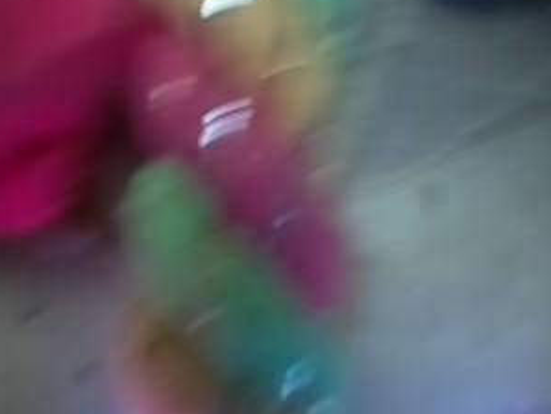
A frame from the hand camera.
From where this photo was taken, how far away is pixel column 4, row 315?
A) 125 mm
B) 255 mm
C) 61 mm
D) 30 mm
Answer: C) 61 mm
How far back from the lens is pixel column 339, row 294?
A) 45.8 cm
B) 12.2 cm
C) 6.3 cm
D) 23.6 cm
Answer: C) 6.3 cm
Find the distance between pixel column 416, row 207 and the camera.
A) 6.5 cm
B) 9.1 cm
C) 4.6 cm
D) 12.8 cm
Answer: A) 6.5 cm
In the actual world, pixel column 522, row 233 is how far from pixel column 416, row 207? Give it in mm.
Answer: 12 mm
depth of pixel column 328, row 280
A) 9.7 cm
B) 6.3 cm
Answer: B) 6.3 cm
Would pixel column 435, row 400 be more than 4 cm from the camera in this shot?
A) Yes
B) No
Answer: A) Yes
